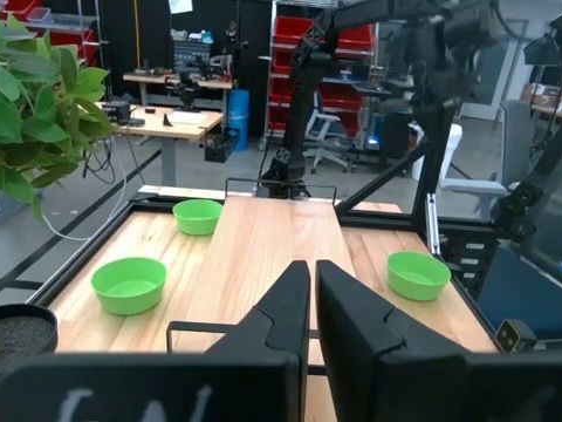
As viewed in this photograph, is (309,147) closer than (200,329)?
No

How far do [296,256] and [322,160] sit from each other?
3.200 metres

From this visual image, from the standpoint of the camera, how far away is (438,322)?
64.7 cm

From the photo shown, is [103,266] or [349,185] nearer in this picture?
[103,266]

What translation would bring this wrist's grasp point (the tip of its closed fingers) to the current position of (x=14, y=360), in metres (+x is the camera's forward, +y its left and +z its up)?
(0.286, 0.292, -0.138)

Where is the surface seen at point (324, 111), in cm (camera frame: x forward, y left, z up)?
(355.4, -41.0, 92.4)

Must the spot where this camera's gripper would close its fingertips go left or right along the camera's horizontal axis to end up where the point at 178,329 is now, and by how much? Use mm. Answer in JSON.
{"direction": "left", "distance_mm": 101}

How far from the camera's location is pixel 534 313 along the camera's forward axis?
45.67 inches

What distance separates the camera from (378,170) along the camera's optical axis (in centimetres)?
365.1

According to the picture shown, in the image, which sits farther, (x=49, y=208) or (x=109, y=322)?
(x=49, y=208)

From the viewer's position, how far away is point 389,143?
140.19 inches

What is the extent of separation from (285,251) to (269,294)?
448 millimetres

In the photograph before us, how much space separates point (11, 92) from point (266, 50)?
12.034ft

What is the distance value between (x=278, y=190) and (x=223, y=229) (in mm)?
349

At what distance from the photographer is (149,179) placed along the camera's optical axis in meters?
3.111

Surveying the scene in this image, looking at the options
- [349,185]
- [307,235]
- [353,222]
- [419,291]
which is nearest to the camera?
[307,235]

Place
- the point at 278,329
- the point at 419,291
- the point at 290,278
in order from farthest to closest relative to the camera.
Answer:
the point at 419,291 > the point at 290,278 > the point at 278,329

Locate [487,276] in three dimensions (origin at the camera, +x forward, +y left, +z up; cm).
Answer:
(102.3, -56.1, -17.7)

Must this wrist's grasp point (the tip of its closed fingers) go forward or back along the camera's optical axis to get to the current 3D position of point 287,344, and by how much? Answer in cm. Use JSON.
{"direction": "back", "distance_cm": 4.8}

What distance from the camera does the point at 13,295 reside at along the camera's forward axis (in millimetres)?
1830

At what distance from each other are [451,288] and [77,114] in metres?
0.705

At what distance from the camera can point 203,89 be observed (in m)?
3.582

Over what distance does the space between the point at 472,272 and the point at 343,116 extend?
2.754 metres

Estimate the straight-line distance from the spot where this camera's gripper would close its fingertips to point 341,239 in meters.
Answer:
0.469

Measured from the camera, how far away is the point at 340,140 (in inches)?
141.65

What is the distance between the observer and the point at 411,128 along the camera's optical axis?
11.692 ft

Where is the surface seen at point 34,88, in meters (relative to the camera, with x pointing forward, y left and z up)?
(0.288, 0.189, 0.094)
